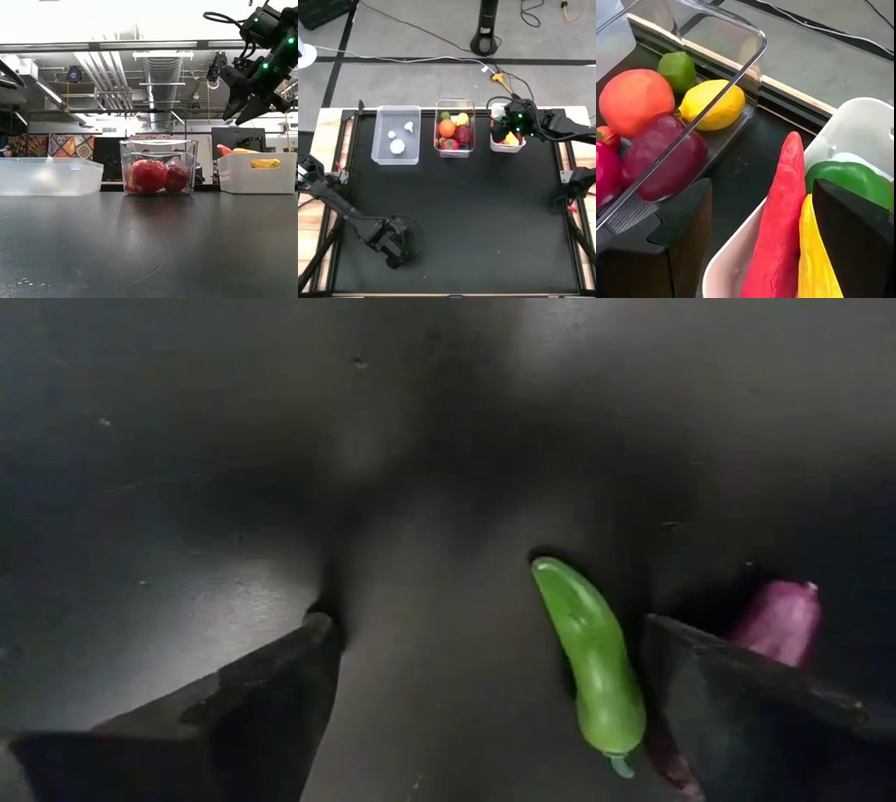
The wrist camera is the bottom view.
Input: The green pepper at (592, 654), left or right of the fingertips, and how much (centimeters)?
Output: Best guess: 2.1 centimeters right.
